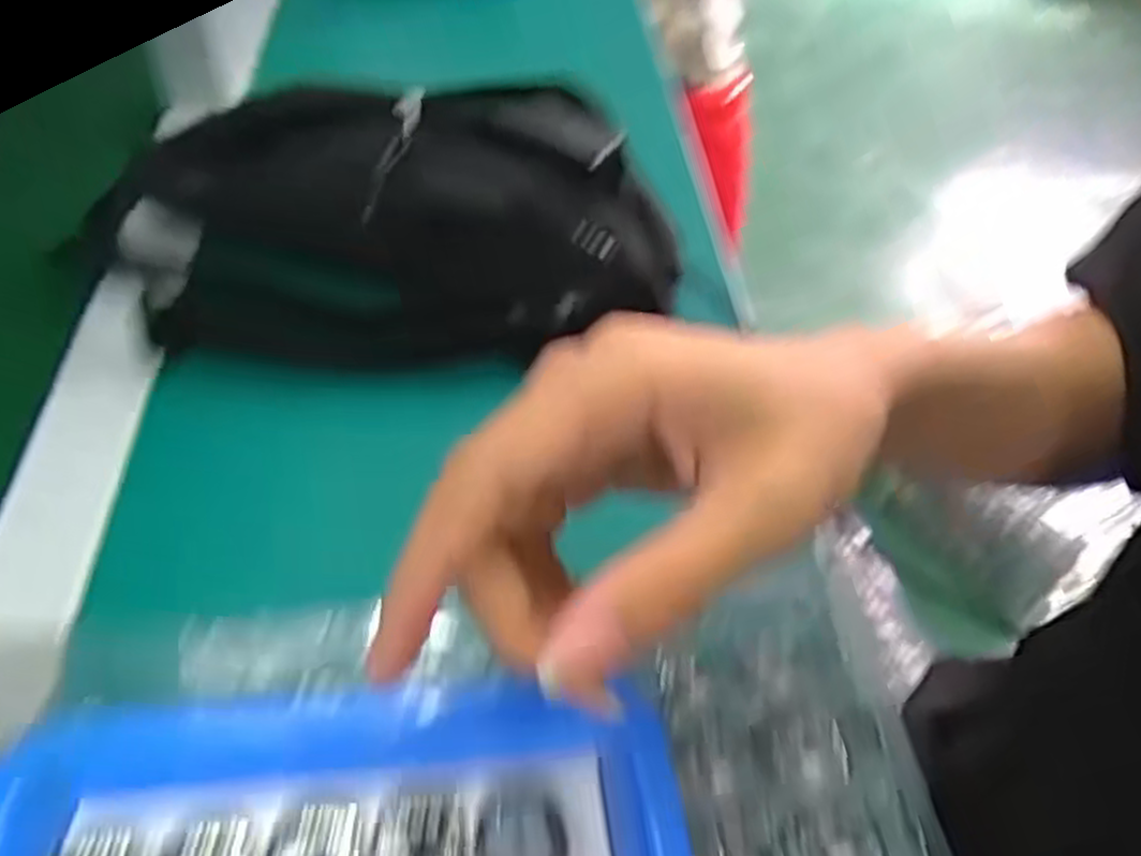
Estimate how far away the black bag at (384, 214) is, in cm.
44.0
